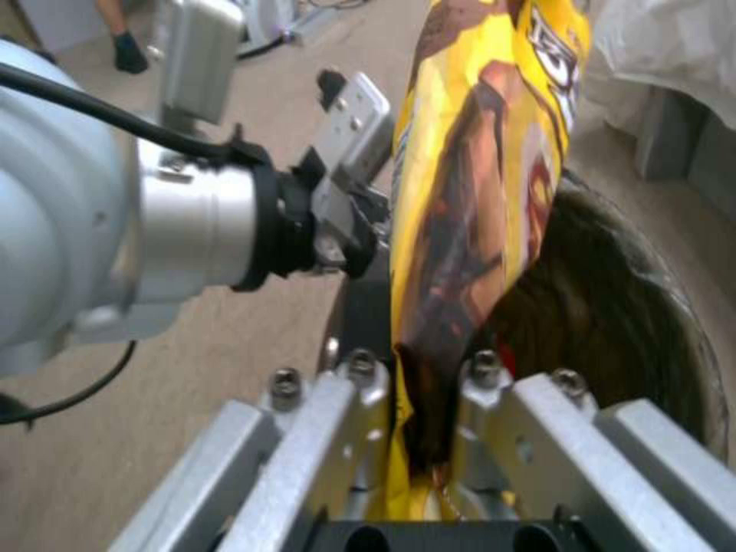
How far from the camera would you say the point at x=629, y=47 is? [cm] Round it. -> about 79 centimetres
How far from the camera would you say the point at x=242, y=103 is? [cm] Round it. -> about 143 centimetres
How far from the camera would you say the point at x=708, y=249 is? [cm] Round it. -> about 68 centimetres
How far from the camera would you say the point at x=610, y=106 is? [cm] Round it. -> about 88 centimetres
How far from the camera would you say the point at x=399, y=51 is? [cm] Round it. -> about 144 centimetres
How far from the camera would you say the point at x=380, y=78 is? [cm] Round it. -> about 134 centimetres
